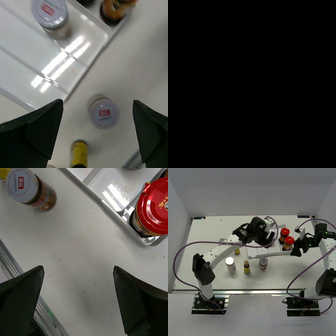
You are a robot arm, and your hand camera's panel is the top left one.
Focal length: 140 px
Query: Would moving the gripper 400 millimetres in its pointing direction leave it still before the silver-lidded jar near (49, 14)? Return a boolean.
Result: False
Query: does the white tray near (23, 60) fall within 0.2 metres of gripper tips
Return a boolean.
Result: False
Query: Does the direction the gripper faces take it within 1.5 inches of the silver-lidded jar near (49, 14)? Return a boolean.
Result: False
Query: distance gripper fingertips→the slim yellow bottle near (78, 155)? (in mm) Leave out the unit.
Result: 199
